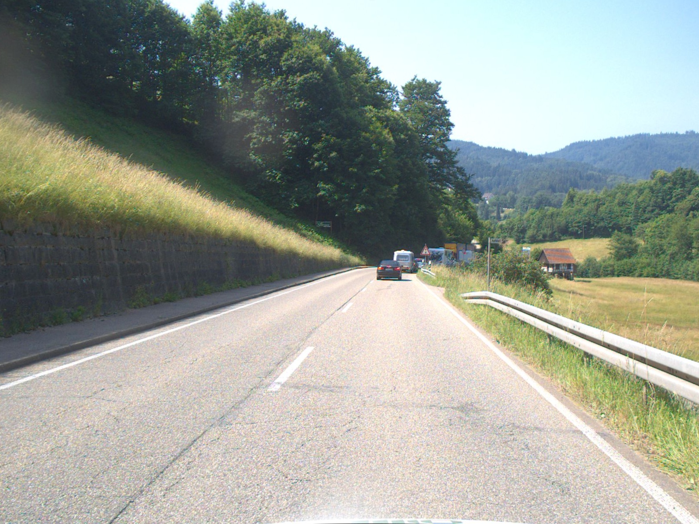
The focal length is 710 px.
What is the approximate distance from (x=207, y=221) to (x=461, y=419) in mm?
21761

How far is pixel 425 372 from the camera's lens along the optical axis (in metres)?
9.67

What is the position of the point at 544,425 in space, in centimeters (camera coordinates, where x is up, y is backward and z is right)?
(-150, -673, 187)

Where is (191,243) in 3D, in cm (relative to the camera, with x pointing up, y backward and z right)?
(63, -2454, -546)

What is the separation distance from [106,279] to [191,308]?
3176 millimetres

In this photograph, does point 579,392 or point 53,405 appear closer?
point 53,405

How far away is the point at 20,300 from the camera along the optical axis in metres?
13.0

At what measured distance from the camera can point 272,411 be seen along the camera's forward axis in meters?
7.14

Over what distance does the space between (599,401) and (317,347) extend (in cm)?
580

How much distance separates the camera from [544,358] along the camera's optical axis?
1019 cm

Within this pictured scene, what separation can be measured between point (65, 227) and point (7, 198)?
231cm

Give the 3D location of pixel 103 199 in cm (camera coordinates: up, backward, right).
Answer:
(146, -1741, -601)

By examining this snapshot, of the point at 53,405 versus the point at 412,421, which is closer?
the point at 412,421

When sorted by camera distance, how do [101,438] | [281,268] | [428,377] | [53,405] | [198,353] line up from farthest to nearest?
[281,268] > [198,353] > [428,377] > [53,405] > [101,438]

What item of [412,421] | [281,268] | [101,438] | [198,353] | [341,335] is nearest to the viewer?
[101,438]

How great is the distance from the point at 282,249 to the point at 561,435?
37722 millimetres

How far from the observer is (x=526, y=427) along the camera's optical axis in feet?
21.7

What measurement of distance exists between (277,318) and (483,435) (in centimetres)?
1224

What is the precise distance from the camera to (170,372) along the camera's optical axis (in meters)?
9.57

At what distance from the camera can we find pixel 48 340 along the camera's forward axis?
1215cm

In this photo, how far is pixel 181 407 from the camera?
733 centimetres

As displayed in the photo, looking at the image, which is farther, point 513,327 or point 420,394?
point 513,327

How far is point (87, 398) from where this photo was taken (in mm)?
7758
